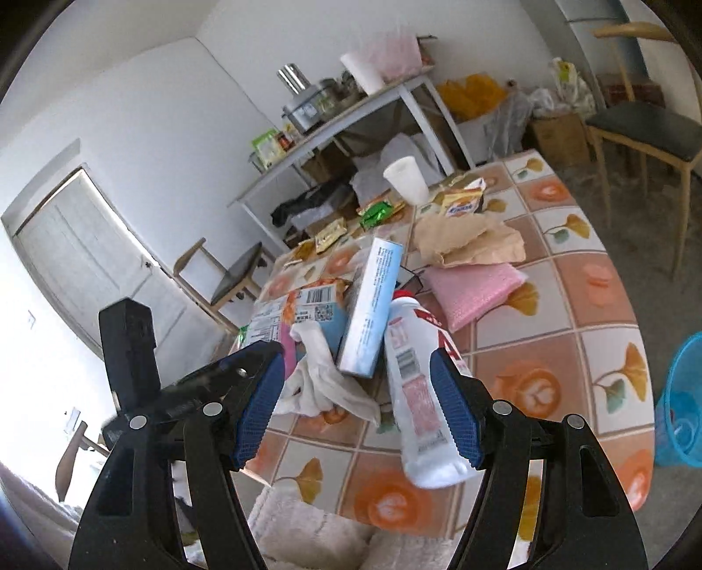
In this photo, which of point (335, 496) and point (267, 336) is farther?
point (267, 336)

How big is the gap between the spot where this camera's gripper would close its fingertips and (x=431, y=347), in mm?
78

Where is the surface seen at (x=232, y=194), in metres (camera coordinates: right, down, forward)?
(-1.021, -0.767, 1.937)

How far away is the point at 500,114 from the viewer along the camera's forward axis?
38.91 inches

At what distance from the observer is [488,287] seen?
0.23 m

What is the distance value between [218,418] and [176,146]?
7.654 ft

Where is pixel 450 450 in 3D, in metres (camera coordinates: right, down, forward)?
(0.049, 0.085, 0.117)

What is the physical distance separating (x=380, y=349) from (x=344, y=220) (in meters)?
0.48

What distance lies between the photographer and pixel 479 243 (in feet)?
0.83

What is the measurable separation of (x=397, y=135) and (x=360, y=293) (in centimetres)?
143.0

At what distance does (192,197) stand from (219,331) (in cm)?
107.3

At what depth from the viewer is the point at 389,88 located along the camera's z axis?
2.245 ft

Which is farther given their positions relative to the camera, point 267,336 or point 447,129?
point 447,129

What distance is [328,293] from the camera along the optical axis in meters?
0.34

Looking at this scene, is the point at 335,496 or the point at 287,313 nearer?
the point at 335,496

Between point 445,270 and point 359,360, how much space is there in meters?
0.13

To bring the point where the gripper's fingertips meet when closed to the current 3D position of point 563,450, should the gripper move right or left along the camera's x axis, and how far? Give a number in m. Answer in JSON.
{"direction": "right", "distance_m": 0.057}

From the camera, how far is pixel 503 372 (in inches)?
7.55

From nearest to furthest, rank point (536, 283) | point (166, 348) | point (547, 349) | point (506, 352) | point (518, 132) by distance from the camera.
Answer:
point (547, 349), point (506, 352), point (536, 283), point (518, 132), point (166, 348)

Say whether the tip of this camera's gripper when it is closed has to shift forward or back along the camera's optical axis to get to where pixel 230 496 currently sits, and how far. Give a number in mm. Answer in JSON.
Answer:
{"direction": "back", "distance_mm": 87}

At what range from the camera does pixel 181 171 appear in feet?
5.23

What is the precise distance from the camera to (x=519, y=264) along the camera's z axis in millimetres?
258

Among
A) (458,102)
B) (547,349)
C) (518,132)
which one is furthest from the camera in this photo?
(458,102)

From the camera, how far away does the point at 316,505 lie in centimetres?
18.7

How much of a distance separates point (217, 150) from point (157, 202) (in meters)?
0.70

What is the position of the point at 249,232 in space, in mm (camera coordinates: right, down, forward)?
(-870, -454, 2017)

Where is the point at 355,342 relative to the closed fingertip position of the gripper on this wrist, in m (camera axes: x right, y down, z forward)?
(-0.004, 0.010, 0.100)
